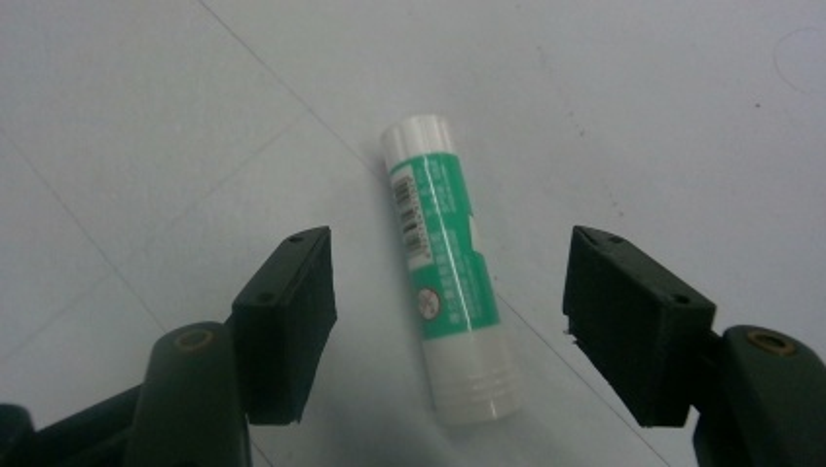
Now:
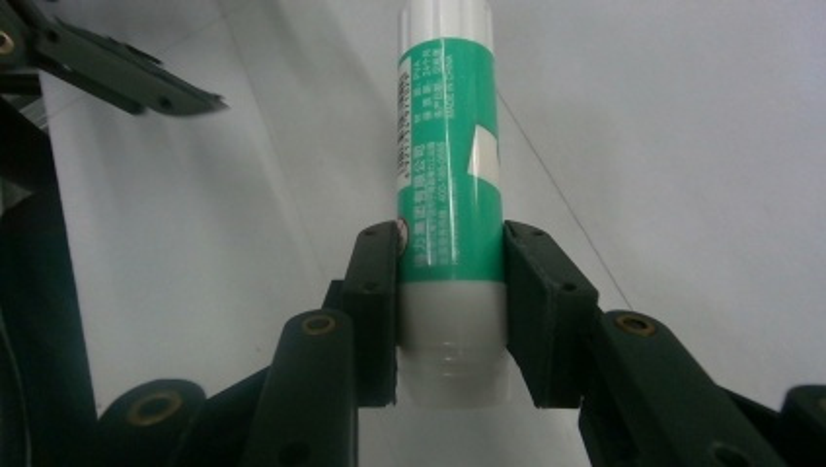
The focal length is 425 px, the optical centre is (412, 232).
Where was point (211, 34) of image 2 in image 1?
out of view
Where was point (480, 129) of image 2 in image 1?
moved
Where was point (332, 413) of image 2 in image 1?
on the gripper
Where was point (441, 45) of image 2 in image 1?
moved
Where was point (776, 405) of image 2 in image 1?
out of view
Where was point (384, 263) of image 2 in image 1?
on the gripper
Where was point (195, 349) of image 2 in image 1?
out of view
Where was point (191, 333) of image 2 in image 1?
out of view
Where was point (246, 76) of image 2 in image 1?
out of view
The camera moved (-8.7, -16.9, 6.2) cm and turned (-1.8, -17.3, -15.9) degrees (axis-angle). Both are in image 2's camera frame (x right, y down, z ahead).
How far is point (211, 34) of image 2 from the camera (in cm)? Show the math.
Match in image 1: out of view, so can't triangulate
Depth ≈ 20.3 cm
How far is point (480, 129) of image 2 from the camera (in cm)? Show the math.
Match in image 1: it moved, so can't triangulate
Depth ≈ 8.2 cm
